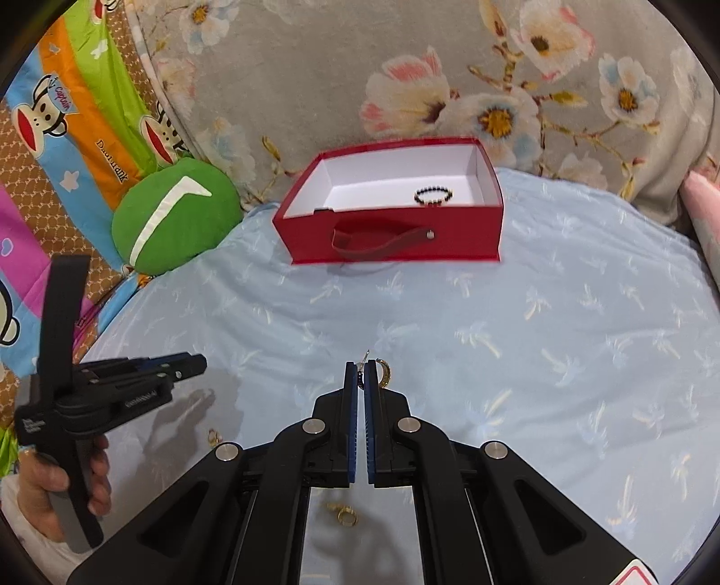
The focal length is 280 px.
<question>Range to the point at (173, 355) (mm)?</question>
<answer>about 206 mm</answer>
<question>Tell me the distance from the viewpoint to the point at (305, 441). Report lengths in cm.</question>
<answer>about 7.1 cm</answer>
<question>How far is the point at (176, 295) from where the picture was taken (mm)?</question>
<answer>about 466 mm</answer>
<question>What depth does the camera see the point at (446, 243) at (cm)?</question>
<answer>about 35.9 cm</answer>
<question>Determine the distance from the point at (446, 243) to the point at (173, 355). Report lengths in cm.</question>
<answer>about 34.7 cm</answer>
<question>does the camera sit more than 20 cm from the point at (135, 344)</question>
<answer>yes</answer>
